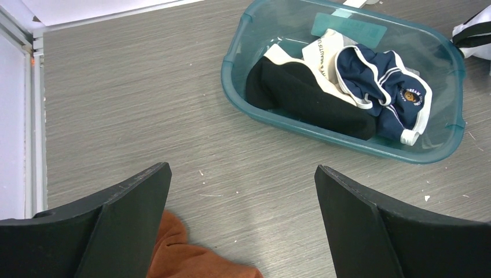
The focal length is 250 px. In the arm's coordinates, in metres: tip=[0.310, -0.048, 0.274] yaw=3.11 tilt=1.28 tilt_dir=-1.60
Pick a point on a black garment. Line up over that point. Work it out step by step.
Black garment: at (282, 86)
Going straight down, the gripper lands at: (240, 217)
Gap right in the image ≈ 0.062 m
Gap up in the image ≈ 0.187 m
Image right, in the arm's axes = (cos(yaw), sin(yaw)) = (cos(3.11), sin(3.11)) = (-1.000, 0.032)
Image up, in the arm's axes = (-sin(yaw), cos(yaw)) = (-0.032, -1.000)
Move = gap right × image right + gap up × image up = 0.062 × (-1.000, 0.032) + 0.187 × (-0.032, -1.000) = (-0.068, -0.185) m
Goal = tip + move = (0.310, -0.048) + (-0.068, -0.185) = (0.242, -0.233) m
Distance to move = √((-0.068)² + (-0.185)²) = 0.197 m
Lined up before moving (within 0.02 m)? 0.197 ≥ 0.02, so no
